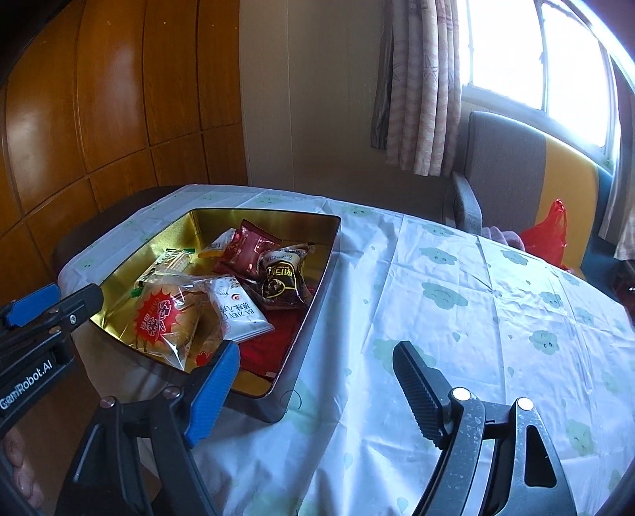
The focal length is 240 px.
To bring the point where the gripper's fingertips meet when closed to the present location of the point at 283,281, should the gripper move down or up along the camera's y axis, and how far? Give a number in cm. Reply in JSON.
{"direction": "up", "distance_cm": 3.2}

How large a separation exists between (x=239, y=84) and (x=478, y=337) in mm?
1958

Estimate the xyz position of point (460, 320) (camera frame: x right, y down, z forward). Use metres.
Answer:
(0.181, 0.054, 0.264)

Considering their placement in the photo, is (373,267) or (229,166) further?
(229,166)

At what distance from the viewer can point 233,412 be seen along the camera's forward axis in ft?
0.579

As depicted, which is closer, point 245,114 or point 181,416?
point 181,416

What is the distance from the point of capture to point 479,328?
0.251m

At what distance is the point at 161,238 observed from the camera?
33.6 centimetres

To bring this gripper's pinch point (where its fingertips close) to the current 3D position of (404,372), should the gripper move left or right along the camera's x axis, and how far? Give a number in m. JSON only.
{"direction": "right", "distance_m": 0.037}

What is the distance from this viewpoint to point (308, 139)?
4.549ft

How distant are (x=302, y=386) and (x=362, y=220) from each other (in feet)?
1.120

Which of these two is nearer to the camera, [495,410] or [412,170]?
[495,410]

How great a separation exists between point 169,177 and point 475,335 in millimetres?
1533

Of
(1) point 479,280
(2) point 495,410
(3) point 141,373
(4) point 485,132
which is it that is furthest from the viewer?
(4) point 485,132

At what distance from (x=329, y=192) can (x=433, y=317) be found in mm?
1415

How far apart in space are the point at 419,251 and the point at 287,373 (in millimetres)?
305

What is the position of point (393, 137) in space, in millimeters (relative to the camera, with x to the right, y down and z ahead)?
(363, -651, 963)

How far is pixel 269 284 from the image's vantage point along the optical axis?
24.8cm

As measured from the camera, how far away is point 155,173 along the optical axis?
41.56 inches

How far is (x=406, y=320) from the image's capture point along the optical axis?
10.47 inches

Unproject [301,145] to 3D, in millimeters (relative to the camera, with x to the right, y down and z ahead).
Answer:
(-91, -859, 1435)

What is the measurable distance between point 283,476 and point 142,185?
55.64 inches

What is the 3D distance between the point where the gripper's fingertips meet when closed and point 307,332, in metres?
0.111

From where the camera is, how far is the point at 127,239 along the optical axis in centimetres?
44.4

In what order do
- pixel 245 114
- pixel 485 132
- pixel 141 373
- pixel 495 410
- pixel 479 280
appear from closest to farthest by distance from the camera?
pixel 495 410 → pixel 141 373 → pixel 479 280 → pixel 485 132 → pixel 245 114

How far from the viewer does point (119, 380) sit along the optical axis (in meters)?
0.188

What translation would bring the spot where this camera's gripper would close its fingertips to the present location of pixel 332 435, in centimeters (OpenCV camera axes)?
(1.2, 8.2, 2.6)
